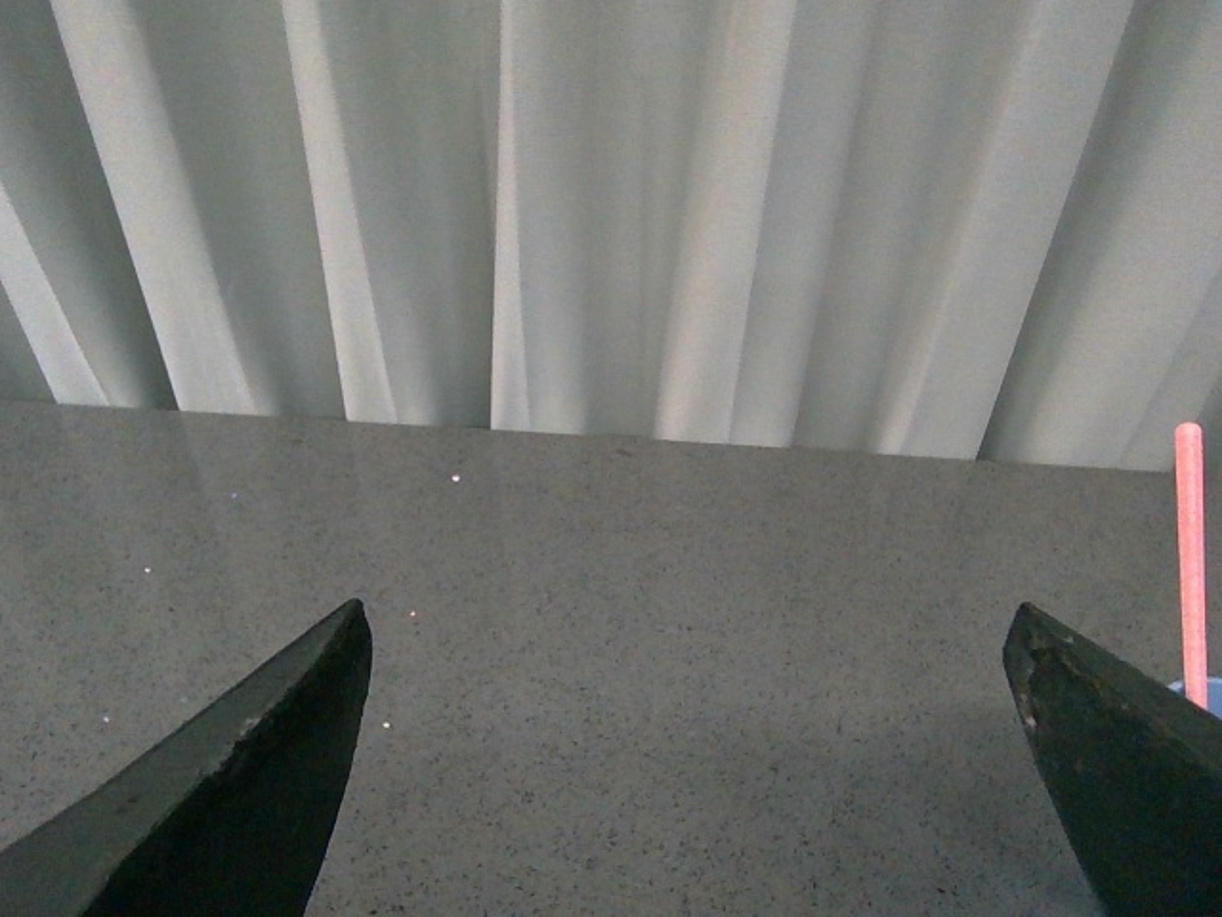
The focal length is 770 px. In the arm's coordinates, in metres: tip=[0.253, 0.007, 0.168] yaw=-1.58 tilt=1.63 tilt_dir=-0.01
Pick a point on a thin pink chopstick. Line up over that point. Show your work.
Thin pink chopstick: at (1194, 650)
Where the gripper would land: below the image
Offset right in the image ≈ 0.236 m
Offset up in the image ≈ 0.163 m
Image right, in the arm's axes = (cos(yaw), sin(yaw)) = (cos(-1.58), sin(-1.58)) = (-0.009, -1.000)
Image up, in the arm's axes = (-sin(yaw), cos(yaw)) = (1.000, -0.009)
Move = offset right × image right + offset up × image up = 0.236 × (-0.009, -1.000) + 0.163 × (1.000, -0.009) = (0.161, -0.237) m
Goal = tip + move = (0.253, 0.007) + (0.161, -0.237) = (0.414, -0.230) m
Distance to move = √(0.161² + (-0.237)²) = 0.287 m
Lined up before moving (within 0.02 m)? 0.287 ≥ 0.02, so no
